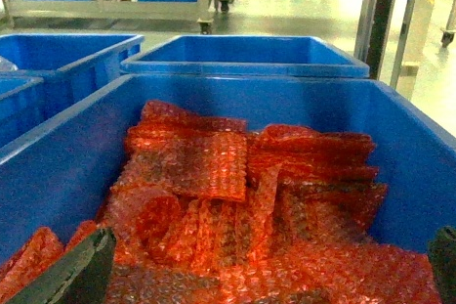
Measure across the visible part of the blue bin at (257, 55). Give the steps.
True span ≈ 35.3 cm
Edge pixels: (141, 53), (354, 57)
Span in the image = √((354 - 141)² + (57 - 53)²) = 213 px
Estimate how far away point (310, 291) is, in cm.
25.5
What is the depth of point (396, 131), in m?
0.417
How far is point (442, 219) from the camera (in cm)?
30.0
